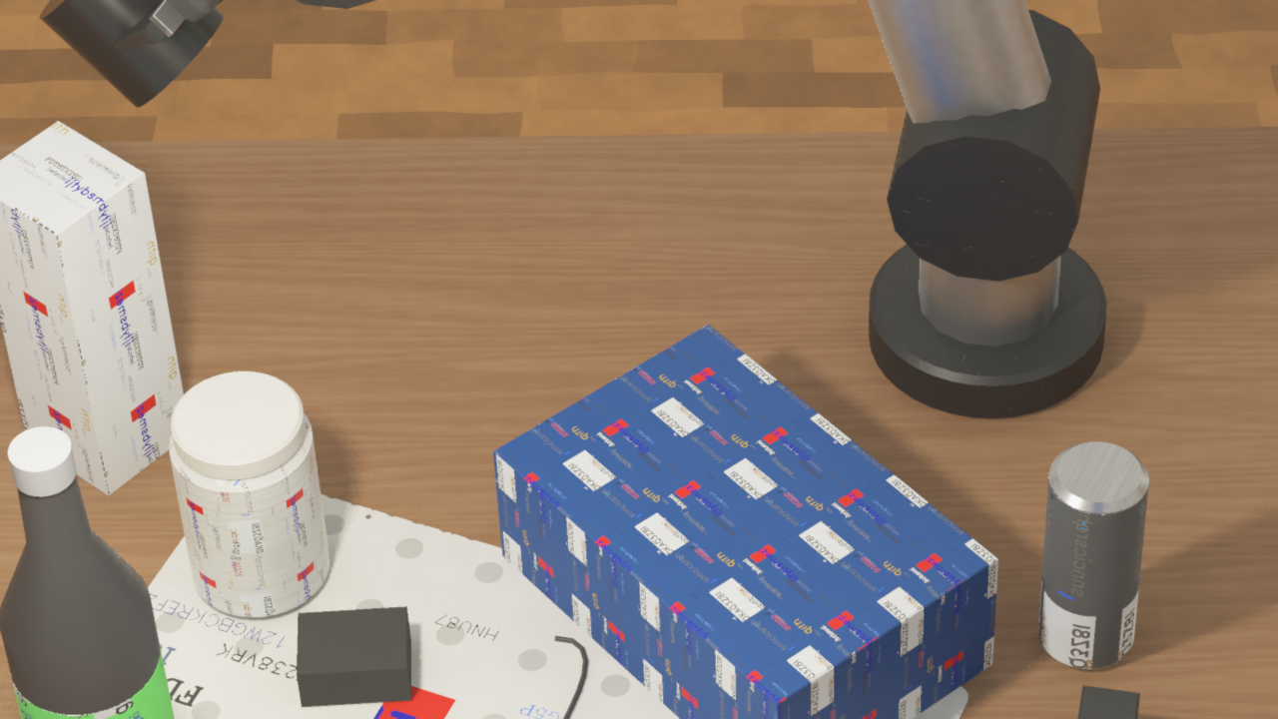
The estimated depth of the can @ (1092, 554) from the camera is 6 feet.
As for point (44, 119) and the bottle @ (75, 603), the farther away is point (44, 119).
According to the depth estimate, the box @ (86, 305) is 6 feet from the camera.
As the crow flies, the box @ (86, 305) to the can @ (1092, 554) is 2 feet.
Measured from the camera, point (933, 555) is 6 feet away.
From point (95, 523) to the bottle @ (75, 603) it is 1 foot.
